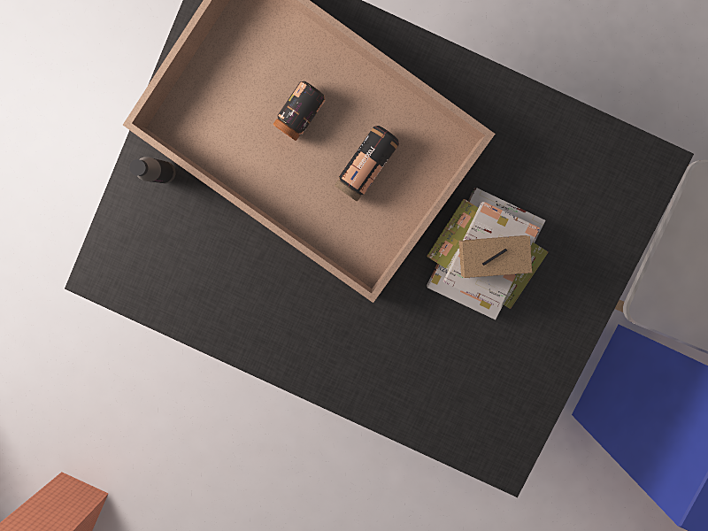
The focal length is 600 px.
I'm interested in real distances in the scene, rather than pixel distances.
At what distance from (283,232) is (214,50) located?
0.40 metres

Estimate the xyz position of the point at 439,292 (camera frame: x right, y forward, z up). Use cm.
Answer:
(17.3, 121.0, -5.5)

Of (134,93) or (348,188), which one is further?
(134,93)

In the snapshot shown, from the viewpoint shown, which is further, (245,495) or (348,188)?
(245,495)

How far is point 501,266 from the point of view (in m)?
1.12

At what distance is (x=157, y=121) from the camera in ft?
4.03

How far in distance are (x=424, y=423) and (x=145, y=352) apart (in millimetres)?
1149

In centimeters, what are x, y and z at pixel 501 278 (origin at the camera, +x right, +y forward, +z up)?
(28.8, 116.6, -2.5)

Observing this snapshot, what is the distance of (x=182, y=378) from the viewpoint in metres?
2.03

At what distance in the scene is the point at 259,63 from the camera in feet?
3.97

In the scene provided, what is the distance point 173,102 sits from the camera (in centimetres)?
122.4

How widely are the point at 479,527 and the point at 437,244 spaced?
1293 millimetres

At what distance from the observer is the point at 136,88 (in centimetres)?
194.9

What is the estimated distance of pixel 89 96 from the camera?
1958 millimetres

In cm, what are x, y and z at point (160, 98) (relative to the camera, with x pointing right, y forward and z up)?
(-39.1, 120.4, 33.7)

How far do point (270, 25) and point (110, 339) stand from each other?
1291 millimetres

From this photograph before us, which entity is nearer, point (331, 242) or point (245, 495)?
point (331, 242)

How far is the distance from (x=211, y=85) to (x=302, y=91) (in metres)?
0.20

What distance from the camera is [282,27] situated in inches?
47.33

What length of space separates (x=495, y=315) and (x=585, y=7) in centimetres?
121.0

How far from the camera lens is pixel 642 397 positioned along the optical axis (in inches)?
64.25
